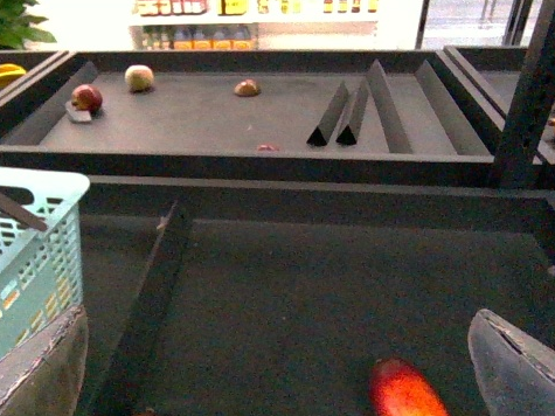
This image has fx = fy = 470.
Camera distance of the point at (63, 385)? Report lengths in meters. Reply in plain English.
The range from the camera to the point at (63, 385) is 0.084 meters.
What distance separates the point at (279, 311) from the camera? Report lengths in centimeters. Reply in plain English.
The z-distance from the camera to the point at (279, 311) is 67.4 centimeters.
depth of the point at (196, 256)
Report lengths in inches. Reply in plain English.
In camera coordinates, the point at (196, 256) has a depth of 30.4 inches.
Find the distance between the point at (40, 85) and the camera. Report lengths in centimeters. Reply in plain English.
From where the picture was taken, the point at (40, 85) is about 129.7 centimeters away.
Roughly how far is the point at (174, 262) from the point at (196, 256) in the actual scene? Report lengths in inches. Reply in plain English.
Measured point to point, the point at (174, 262) and the point at (196, 256) are 1.8 inches apart.
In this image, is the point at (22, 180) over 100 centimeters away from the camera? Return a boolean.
false
